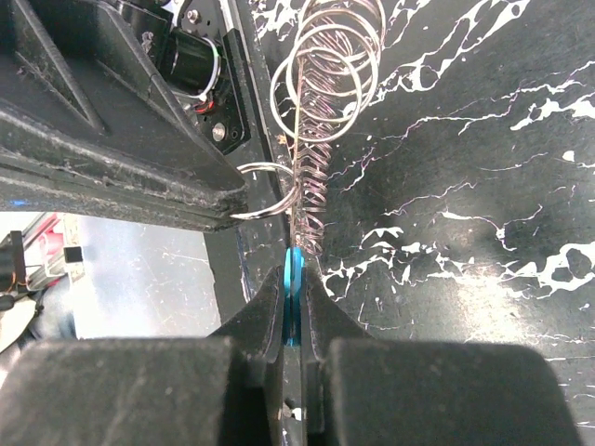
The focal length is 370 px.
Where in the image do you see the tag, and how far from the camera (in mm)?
[294,269], 129 mm

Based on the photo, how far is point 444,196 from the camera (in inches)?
10.07

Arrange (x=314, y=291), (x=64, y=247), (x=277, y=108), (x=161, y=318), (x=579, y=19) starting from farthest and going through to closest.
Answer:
(x=64, y=247)
(x=161, y=318)
(x=277, y=108)
(x=579, y=19)
(x=314, y=291)

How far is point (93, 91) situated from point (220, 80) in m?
0.330

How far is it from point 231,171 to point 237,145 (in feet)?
1.031

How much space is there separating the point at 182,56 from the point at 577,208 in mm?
350

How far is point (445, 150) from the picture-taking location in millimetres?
255

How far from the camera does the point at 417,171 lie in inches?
10.54

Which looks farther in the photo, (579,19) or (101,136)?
(579,19)

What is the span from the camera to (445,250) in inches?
10.08

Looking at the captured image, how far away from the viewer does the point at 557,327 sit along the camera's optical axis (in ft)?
0.706

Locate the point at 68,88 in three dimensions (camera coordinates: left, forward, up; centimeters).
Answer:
(5.4, 8.4, 3.2)

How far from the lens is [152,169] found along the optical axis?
0.080 m

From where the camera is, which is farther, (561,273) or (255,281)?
(255,281)

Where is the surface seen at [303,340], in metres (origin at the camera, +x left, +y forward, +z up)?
(-0.001, 0.077, -0.024)

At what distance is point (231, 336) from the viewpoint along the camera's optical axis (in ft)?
0.252

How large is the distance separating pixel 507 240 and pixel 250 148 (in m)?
0.256

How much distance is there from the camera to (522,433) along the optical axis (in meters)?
0.029
